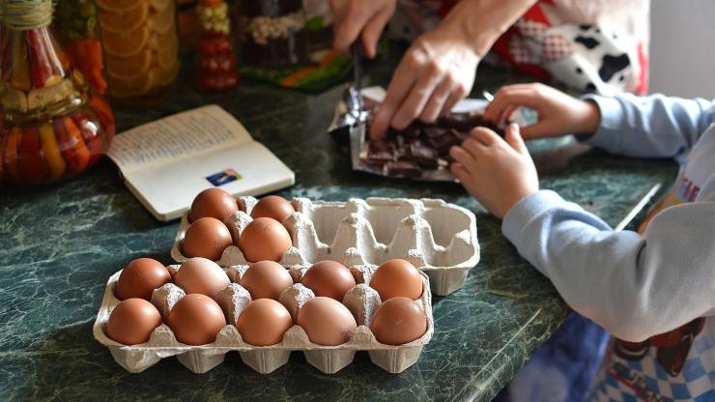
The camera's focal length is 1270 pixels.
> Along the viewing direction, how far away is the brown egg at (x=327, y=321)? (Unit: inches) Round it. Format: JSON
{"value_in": 36}
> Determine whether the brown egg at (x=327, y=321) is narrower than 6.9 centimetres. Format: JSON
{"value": true}
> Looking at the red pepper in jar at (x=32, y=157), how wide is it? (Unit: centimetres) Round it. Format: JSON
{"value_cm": 2}
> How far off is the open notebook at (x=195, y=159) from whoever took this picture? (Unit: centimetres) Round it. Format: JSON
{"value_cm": 119}
